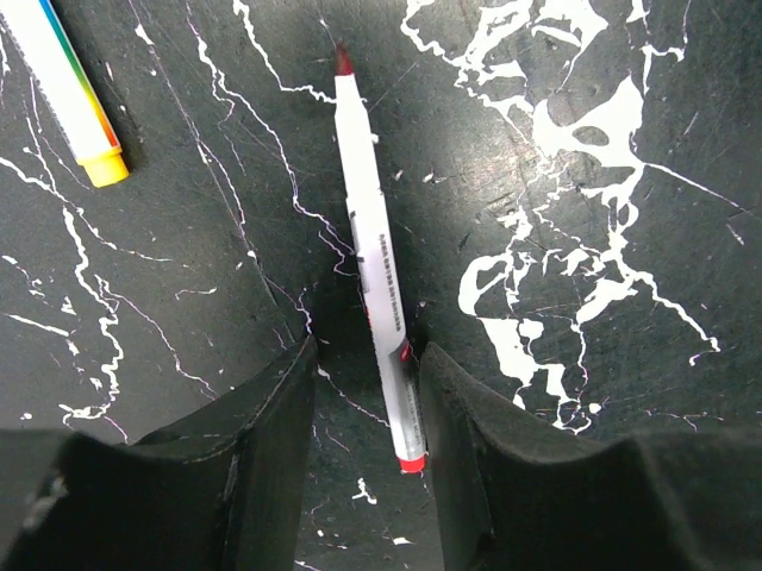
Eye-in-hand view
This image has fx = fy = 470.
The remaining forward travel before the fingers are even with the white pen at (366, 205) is 13 mm.
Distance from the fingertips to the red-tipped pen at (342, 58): 83 mm.
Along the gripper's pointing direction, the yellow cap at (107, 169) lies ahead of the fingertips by 14 mm.
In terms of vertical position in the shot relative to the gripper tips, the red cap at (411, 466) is further down.
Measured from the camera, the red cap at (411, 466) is 168 mm away.
